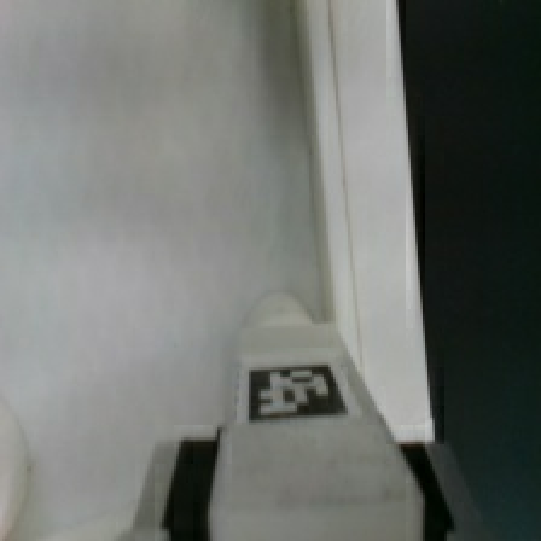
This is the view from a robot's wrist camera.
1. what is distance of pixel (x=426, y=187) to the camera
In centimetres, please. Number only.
14.7
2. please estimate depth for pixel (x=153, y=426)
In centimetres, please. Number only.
14.7
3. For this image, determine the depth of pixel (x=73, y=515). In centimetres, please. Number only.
14.8
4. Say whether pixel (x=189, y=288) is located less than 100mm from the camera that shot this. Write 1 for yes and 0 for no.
0
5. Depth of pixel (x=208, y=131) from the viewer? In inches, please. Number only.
5.6
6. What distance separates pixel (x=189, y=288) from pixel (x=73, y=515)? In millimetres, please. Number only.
67
